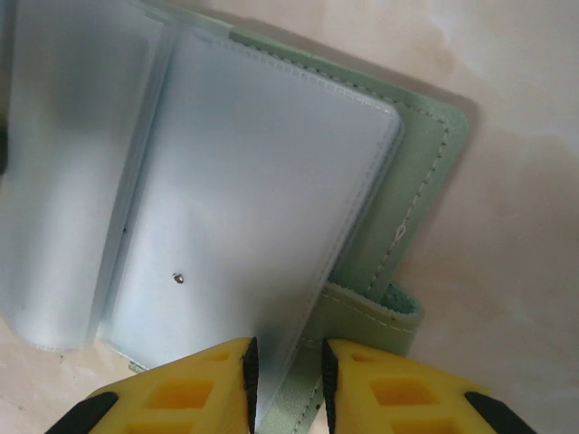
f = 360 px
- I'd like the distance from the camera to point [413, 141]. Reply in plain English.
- 7.8 cm or so.
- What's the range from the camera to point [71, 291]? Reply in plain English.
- I'd say 10.9 cm.
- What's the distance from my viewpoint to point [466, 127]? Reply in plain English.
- The camera is 7.7 cm from point [466, 127].
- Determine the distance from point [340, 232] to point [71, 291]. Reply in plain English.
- Looks like 8.6 cm.
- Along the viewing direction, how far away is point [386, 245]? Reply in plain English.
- Looks like 8.4 cm.
